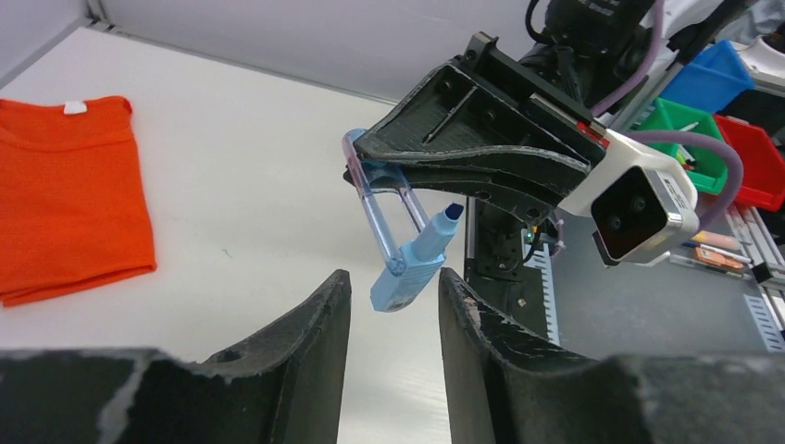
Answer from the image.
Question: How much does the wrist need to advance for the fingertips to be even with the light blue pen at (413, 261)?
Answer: Approx. 1.1 cm.

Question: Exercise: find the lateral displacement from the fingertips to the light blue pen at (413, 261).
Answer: 0.8 cm right.

